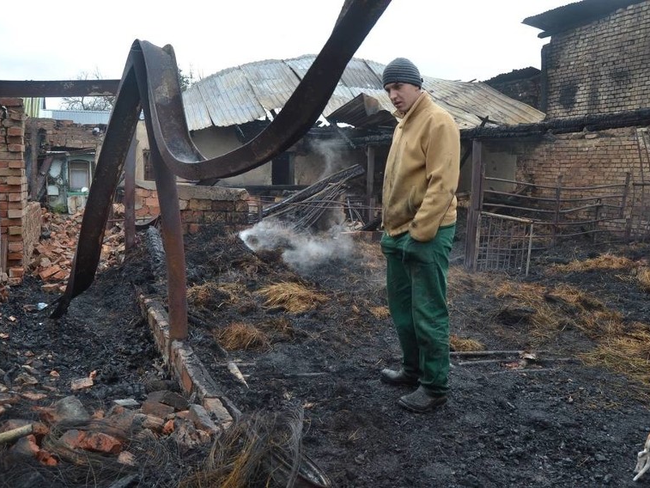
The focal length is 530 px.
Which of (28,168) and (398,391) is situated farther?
(28,168)

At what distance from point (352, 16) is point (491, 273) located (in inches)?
314

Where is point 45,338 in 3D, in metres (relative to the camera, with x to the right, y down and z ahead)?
(-2.52, 0.86, 4.77)

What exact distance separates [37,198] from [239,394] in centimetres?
1650

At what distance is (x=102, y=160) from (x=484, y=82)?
1765 cm

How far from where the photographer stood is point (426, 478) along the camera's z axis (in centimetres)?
241

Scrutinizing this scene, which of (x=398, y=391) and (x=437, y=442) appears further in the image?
(x=398, y=391)

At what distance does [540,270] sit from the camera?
9.52m

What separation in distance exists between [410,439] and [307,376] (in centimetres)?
110

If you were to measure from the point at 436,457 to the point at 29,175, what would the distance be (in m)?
17.7

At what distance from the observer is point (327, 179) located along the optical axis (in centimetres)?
1287

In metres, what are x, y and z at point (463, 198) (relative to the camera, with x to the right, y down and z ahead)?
(3.83, -1.27, 14.74)

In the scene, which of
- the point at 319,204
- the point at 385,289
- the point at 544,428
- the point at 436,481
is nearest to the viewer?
the point at 436,481

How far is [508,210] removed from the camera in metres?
14.3

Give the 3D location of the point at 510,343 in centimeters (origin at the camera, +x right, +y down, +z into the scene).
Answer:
(175, 94, 504)

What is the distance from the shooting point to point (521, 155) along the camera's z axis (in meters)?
14.9

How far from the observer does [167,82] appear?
126 inches

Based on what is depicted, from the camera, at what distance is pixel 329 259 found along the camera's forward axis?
9220 mm

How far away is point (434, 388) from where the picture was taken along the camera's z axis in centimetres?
314

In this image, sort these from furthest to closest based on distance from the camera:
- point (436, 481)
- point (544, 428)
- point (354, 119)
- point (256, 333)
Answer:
point (354, 119) → point (256, 333) → point (544, 428) → point (436, 481)

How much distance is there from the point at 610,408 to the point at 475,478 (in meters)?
1.49

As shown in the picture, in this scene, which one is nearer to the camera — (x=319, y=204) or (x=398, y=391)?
(x=398, y=391)

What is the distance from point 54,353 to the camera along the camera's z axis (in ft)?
14.5
